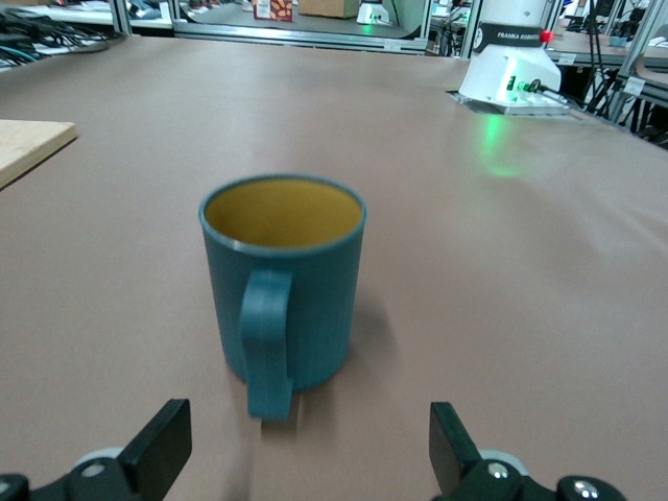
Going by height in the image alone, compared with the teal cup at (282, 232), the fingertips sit lower.
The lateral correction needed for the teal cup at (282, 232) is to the left.
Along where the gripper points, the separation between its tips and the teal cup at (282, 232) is 8.7 cm.
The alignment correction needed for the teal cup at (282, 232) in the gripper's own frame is 2.3 cm left and 6.9 cm up.
